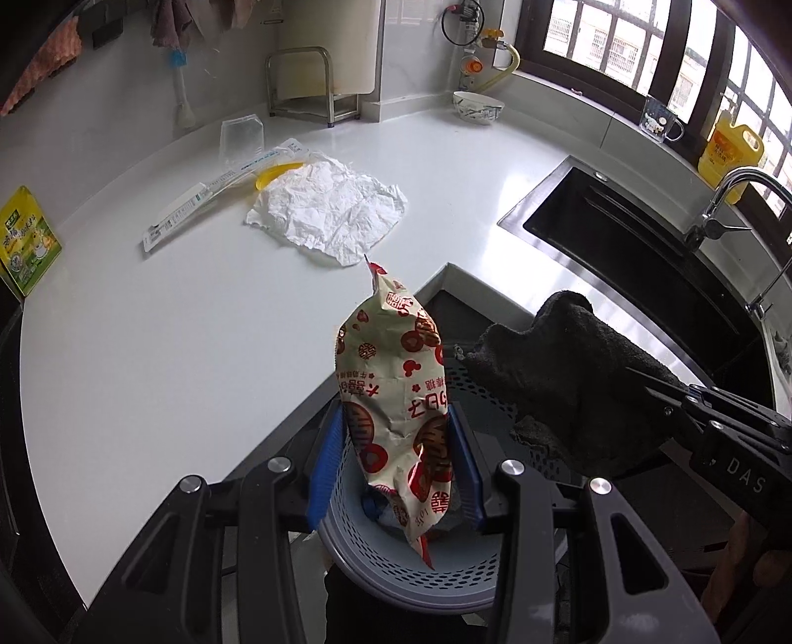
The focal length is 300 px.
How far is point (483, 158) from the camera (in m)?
0.424
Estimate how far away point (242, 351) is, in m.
0.207
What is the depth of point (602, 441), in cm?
13.0
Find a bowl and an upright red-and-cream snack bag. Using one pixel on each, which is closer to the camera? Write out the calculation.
Bowl: at (478, 106), depth: about 48.4 cm
Upright red-and-cream snack bag: at (396, 392), depth: about 10.9 cm
Depths: 10.9 < 48.4
Closer: upright red-and-cream snack bag
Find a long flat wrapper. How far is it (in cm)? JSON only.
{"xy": [218, 183], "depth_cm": 27.7}
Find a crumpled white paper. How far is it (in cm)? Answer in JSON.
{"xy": [327, 208], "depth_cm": 30.1}
